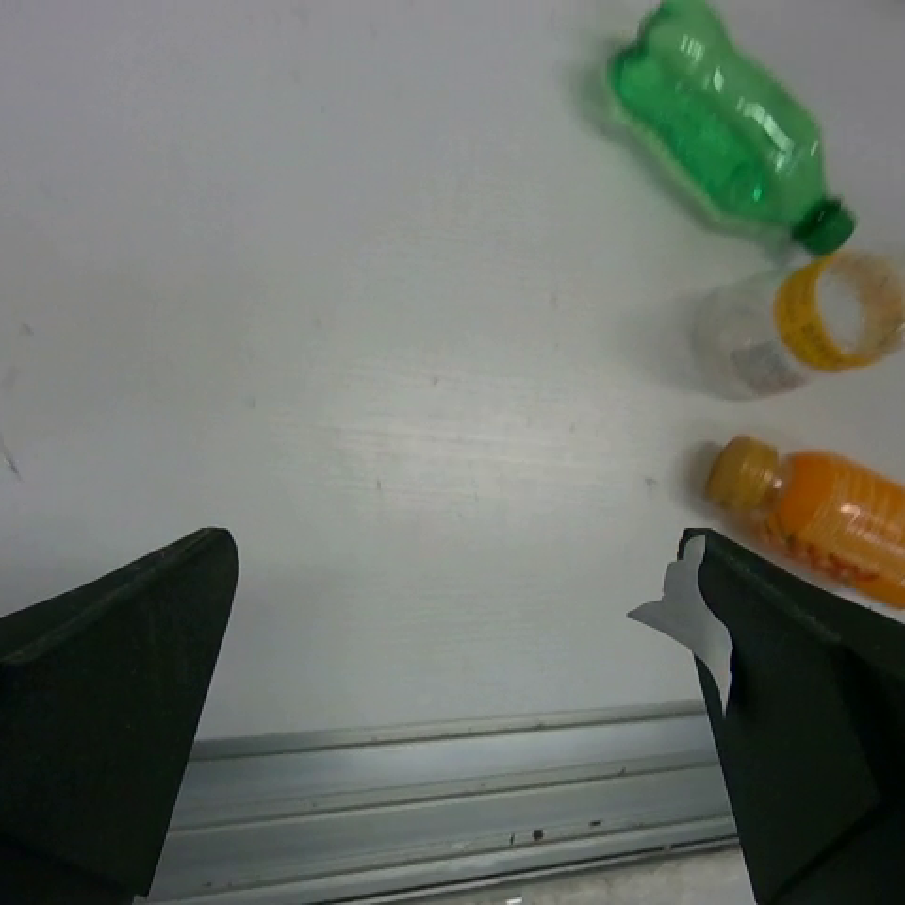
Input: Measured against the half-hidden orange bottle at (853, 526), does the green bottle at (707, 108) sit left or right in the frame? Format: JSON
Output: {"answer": "left"}
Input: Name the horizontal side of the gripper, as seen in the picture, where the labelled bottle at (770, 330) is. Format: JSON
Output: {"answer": "right"}
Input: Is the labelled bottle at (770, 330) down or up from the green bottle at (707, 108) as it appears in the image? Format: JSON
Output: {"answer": "down"}
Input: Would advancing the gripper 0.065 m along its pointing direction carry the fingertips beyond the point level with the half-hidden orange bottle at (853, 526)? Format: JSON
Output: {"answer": false}
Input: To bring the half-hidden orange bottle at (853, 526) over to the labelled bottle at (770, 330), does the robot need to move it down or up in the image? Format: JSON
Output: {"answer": "up"}
